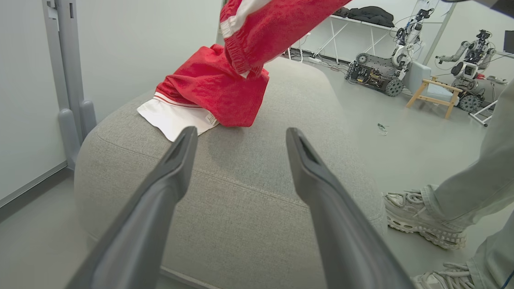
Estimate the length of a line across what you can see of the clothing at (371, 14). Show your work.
Actual size ~ 61.5 cm
Opposite edges: (350, 9), (393, 19)
Apparent size = sqrt((393 - 350)**2 + (19 - 9)**2) = 44 px
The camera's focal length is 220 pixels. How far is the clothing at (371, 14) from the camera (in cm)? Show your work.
Depth = focal length * actual size / apparent size = 220 * 61.5 / 44 = 307.5 cm
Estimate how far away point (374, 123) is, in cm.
174.5
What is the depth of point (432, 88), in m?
2.139
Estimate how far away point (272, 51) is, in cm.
23.3
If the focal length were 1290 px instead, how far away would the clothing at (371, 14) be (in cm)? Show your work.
Depth = focal length * actual size / apparent size = 1290 * 61.5 / 44 = 1803.1 cm
